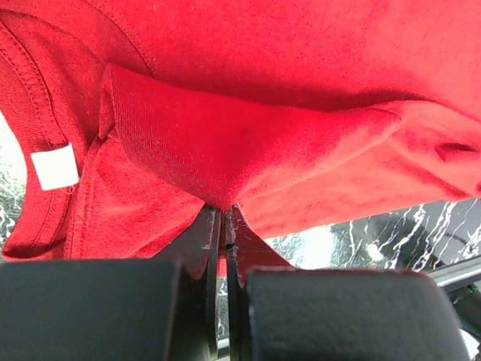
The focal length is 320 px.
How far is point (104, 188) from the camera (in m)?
0.194
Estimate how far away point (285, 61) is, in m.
0.209
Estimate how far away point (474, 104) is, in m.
0.300
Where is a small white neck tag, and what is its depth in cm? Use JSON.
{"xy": [55, 165], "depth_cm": 17.9}
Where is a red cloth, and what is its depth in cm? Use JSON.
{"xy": [313, 95], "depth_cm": 23.0}
